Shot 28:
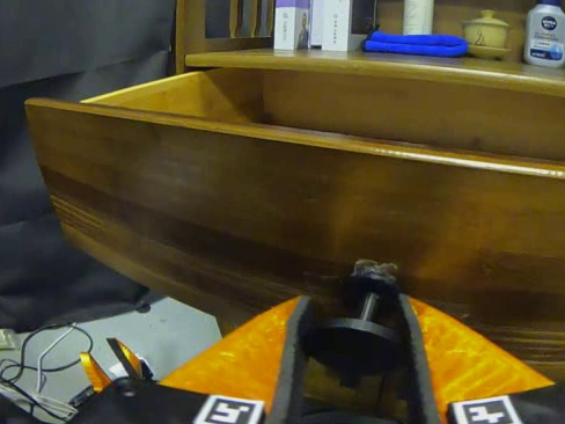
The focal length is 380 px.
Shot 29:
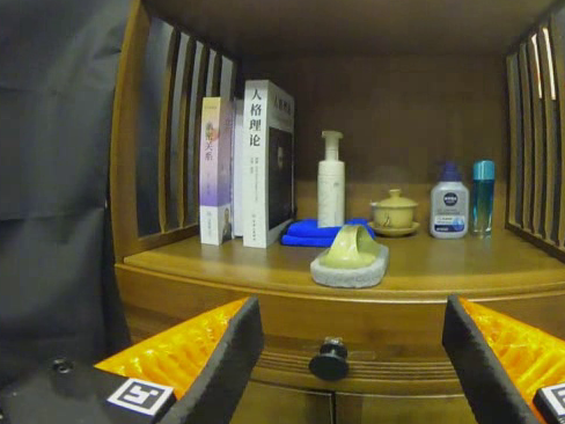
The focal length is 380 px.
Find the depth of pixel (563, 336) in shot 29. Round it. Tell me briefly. I'd say 29 centimetres.
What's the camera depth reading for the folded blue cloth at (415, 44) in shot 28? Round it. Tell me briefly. Close to 41 centimetres.
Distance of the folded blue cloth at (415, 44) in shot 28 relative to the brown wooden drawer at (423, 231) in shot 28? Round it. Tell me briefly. Straight line: 39 centimetres.
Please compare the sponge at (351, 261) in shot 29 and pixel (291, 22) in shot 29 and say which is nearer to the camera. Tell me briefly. The sponge at (351, 261) in shot 29 is closer to the camera.
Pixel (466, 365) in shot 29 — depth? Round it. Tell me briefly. Estimated at 11 centimetres.
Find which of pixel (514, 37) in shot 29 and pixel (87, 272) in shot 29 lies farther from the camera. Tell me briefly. Pixel (87, 272) in shot 29, I'd say.
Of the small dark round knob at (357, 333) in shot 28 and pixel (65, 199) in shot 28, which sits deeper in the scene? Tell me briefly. Farther: pixel (65, 199) in shot 28
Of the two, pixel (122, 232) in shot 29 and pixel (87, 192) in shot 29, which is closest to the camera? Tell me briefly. Pretty sure it's pixel (122, 232) in shot 29.
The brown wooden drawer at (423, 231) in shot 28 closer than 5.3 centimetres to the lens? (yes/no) No.
